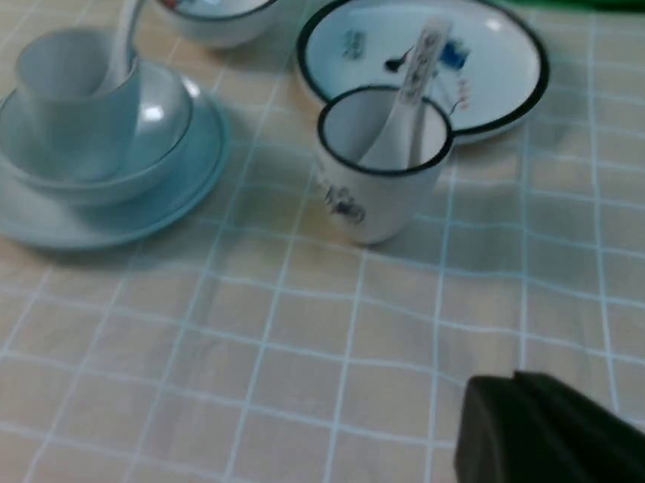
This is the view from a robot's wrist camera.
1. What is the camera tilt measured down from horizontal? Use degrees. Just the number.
50
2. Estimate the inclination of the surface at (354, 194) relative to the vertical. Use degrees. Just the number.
6
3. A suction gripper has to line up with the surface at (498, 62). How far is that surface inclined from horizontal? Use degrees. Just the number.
19
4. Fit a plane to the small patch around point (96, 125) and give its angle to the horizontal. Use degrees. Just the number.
88
